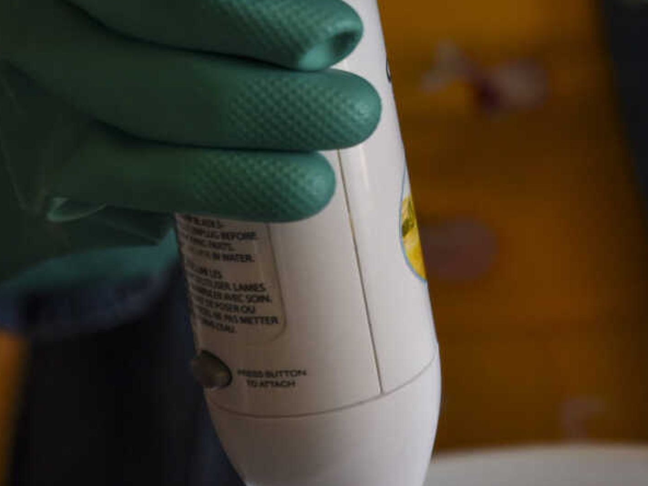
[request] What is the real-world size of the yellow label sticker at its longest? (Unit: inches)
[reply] 1.0 inches
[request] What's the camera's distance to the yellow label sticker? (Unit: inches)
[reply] 23.5 inches
